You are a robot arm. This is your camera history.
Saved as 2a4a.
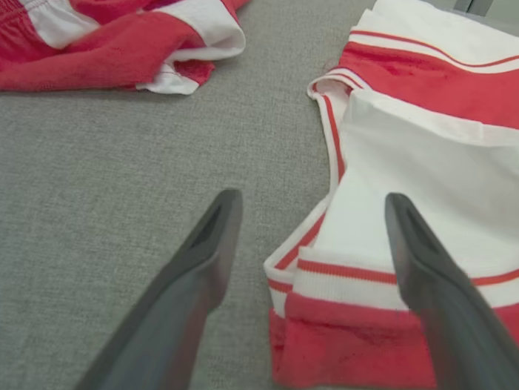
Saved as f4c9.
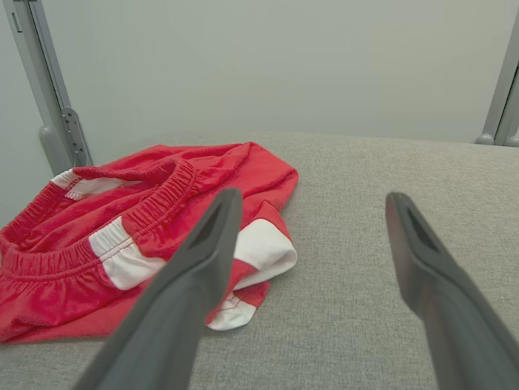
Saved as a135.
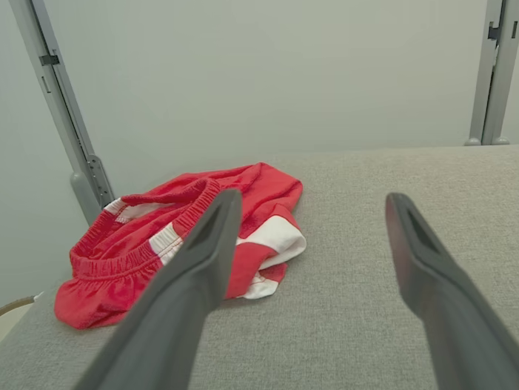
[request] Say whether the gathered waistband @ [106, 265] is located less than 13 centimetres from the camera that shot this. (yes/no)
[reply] No
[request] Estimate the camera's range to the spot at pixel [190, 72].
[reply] 85.8 centimetres
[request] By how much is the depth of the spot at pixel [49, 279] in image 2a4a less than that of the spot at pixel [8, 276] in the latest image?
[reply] 54.2 centimetres
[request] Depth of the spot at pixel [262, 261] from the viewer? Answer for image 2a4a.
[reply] 16.1 centimetres
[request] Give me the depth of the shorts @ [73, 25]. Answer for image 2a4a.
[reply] 20.9 centimetres
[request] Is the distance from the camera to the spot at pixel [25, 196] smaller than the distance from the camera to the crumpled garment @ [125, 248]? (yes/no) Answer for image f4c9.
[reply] No
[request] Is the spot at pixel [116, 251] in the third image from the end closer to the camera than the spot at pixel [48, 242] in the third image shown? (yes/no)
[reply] Yes
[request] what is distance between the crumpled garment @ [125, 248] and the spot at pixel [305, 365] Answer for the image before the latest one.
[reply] 12.6 centimetres
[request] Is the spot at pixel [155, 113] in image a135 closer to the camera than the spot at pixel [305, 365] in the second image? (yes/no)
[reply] No
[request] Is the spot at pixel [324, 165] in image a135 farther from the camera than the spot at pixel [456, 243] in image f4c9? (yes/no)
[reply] Yes
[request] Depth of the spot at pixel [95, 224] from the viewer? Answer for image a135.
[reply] 40.1 centimetres
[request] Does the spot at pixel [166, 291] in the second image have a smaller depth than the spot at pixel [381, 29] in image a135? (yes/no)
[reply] Yes
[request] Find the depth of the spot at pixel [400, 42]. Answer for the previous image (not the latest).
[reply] 68.7 centimetres
